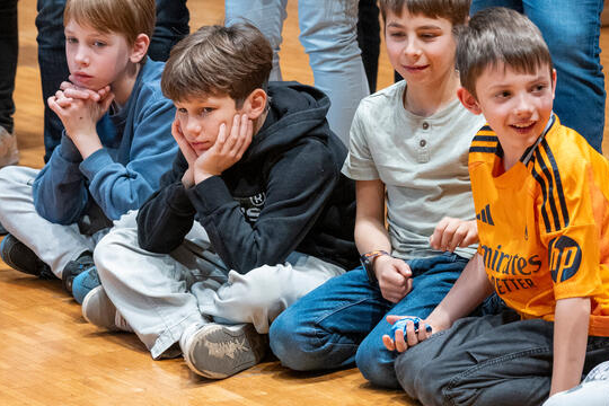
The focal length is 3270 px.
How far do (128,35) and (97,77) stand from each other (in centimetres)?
11

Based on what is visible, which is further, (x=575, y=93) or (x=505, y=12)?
(x=575, y=93)

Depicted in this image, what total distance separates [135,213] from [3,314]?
1.40 feet

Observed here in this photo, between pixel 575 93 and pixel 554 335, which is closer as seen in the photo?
pixel 554 335

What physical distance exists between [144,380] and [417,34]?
31.6 inches

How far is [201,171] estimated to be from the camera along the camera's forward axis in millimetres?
6128

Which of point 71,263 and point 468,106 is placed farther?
point 71,263

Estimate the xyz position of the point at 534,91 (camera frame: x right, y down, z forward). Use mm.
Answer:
(380, -184, 5410)

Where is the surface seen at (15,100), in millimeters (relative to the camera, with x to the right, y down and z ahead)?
(-922, -325, 10448)

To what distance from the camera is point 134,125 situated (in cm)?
689

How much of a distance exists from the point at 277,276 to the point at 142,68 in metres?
1.09

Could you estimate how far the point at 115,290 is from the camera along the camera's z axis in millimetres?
6292

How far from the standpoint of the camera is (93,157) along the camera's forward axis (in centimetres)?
669

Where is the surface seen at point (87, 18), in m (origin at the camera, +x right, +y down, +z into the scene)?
(-0.45, -0.38, 6.81)

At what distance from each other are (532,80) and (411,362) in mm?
573

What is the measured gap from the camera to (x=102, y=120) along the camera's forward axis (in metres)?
6.97

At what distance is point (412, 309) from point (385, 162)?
1.03 ft

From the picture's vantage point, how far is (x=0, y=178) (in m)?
7.19

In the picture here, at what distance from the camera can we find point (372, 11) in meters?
8.04

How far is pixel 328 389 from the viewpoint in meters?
5.88

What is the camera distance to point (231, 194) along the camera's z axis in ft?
20.6
